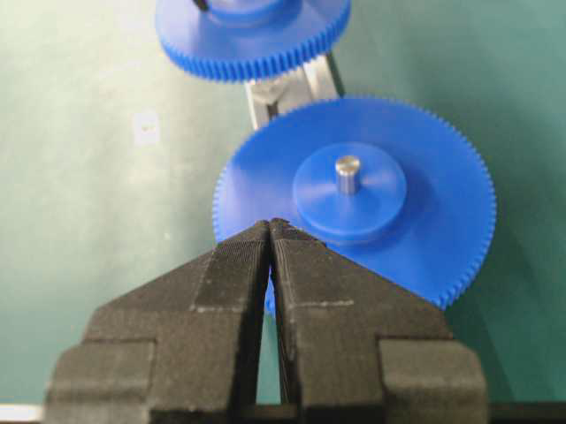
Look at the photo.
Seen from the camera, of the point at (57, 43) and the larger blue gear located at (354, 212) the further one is the point at (57, 43).
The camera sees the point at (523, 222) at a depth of 0.34 m.
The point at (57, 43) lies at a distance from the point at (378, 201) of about 0.35 m.
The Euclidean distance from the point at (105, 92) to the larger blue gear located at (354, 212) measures 0.26 m.
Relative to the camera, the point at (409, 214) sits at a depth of 0.30 m.
